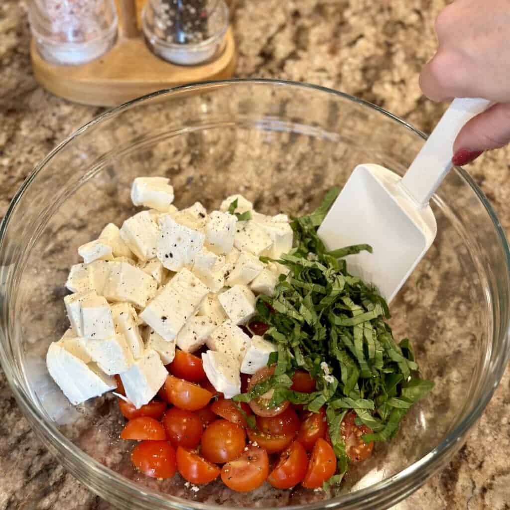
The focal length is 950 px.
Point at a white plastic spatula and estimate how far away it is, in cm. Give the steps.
Pixel: (395, 207)
Edges: (352, 272), (468, 99)
Size in pixels = sqrt((468 - 352)**2 + (272 - 99)**2) = 208 px
Actual size ~ 12.0 cm
Distance = focal length * actual size / size in pixels = 950 * 12.0 / 208 = 54.8 cm
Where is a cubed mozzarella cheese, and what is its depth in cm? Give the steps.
Pixel: (174, 304)
Edges: (154, 329), (196, 278)
Size in pixels = sqrt((196 - 154)**2 + (329 - 278)**2) = 66 px
Actual size ~ 3.7 cm
Distance = focal length * actual size / size in pixels = 950 * 3.7 / 66 = 53.3 cm
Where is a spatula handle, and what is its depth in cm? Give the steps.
Pixel: (439, 150)
Edges: (411, 196), (469, 98)
Size in pixels = sqrt((469 - 411)**2 + (196 - 98)**2) = 114 px
Actual size ~ 6.2 cm
Distance = focal length * actual size / size in pixels = 950 * 6.2 / 114 = 51.7 cm
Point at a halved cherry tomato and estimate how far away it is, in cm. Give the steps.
Pixel: (355, 439)
Edges: (347, 414), (362, 460)
Size in pixels = sqrt((362 - 347)**2 + (460 - 414)**2) = 48 px
Actual size ~ 2.7 cm
Distance = focal length * actual size / size in pixels = 950 * 2.7 / 48 = 53.4 cm
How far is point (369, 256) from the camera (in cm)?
56.6
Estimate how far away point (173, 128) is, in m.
0.626
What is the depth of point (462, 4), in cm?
44.6
